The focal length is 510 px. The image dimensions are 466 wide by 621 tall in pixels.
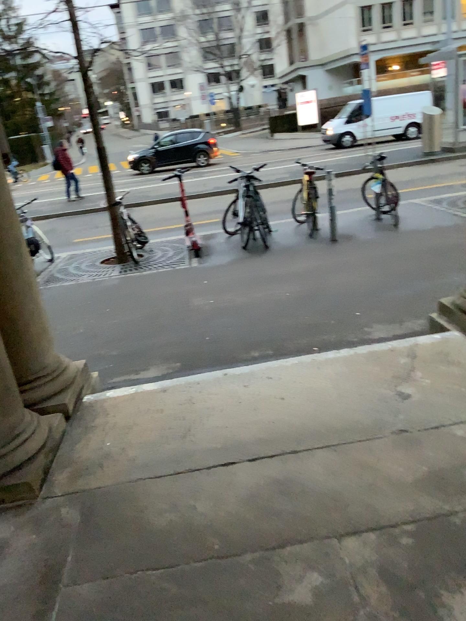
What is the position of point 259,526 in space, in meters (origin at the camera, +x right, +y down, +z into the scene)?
(0.10, 0.82, 1.90)

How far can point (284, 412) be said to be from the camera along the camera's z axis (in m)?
2.62

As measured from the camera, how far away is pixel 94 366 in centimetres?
398

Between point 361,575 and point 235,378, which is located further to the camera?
point 235,378

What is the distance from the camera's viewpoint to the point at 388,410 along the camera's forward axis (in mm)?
2498

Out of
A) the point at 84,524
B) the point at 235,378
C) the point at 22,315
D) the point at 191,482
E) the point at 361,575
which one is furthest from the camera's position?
the point at 235,378

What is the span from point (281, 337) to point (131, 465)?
1.97 m

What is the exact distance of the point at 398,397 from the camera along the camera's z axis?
259cm

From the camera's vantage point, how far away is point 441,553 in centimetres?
168

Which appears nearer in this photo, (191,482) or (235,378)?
(191,482)

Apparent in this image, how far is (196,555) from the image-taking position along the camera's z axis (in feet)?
5.96

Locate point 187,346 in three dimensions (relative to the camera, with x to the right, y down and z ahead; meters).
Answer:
(-0.36, 0.35, 4.14)

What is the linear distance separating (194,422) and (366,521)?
108cm

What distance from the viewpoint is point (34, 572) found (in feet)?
6.08

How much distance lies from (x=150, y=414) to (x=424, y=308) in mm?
2562

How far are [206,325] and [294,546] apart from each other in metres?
2.86

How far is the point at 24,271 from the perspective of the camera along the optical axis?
110 inches

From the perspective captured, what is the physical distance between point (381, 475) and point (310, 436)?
0.40 metres

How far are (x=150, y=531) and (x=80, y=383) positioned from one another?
1.39 metres

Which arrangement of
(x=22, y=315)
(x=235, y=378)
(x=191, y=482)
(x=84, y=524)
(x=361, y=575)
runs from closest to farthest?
(x=361, y=575) → (x=84, y=524) → (x=191, y=482) → (x=22, y=315) → (x=235, y=378)

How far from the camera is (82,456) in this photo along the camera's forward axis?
2.51 metres

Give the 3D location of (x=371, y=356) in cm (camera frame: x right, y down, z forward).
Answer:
(83, 32, 307)
